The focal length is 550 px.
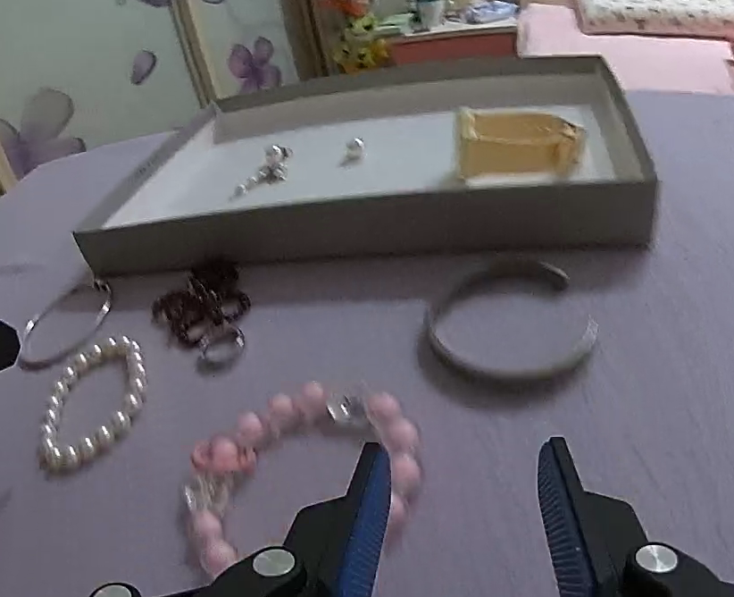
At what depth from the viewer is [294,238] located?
26.3cm

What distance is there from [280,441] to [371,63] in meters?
2.092

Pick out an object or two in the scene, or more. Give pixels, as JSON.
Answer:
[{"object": "cuff bangle", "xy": [512, 323]}, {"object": "pink bead bracelet", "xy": [295, 469]}]

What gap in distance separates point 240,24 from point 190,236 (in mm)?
1698

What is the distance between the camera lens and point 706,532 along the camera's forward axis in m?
0.122

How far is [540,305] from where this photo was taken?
0.210 metres

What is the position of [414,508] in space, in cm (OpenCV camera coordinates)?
(1.3, 6.3, 15.7)

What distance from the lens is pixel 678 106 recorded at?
0.333 meters

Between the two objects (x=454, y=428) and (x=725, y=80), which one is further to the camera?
(x=725, y=80)

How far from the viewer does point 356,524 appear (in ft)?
0.298

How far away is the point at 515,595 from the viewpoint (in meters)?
0.128

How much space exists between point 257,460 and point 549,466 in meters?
0.114

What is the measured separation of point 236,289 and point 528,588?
0.639 ft

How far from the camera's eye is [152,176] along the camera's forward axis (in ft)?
1.248

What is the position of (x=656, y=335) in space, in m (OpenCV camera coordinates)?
(0.105, 0.013, 0.182)

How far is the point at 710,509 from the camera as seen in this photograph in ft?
0.416

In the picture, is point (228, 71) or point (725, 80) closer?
point (725, 80)

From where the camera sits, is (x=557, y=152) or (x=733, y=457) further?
(x=557, y=152)
